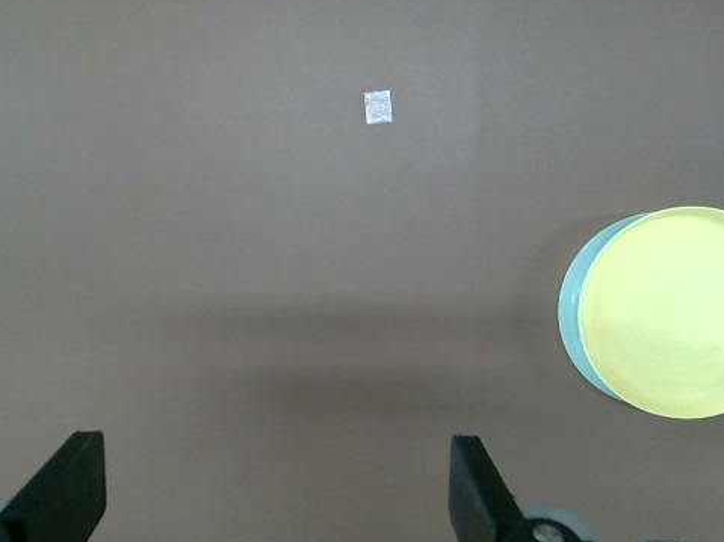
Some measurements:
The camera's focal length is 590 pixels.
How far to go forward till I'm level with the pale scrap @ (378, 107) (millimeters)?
In the pointing direction, the distance still to close between the jaws and the pale scrap @ (378, 107) is 388mm.
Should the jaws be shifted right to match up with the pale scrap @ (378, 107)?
Yes.
